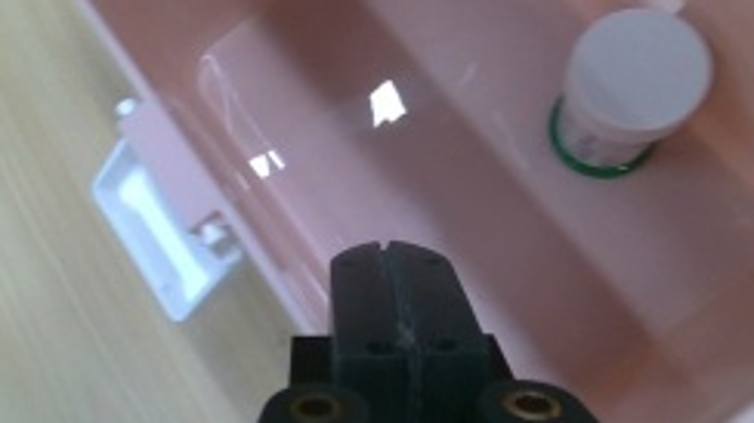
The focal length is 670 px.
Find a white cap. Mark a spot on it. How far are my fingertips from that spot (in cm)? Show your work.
Where the fingertips would meet: at (379, 297), depth ~ 11.2 cm
White cap: at (638, 81), depth ~ 20.1 cm
Ahead = object depth - fingertip depth = 20.1 - 11.2 = 8.9 cm
Right of the fingertips ~ 8.5 cm
Down from the fingertips ~ -6.0 cm
Total distance = sqrt(ahead**2 + right**2 + down**2) = sqrt(8.9**2 + 8.5**2 + (-6.0)**2) = 13.7 cm
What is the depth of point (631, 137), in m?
0.206
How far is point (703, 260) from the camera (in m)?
0.241
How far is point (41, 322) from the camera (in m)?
0.286
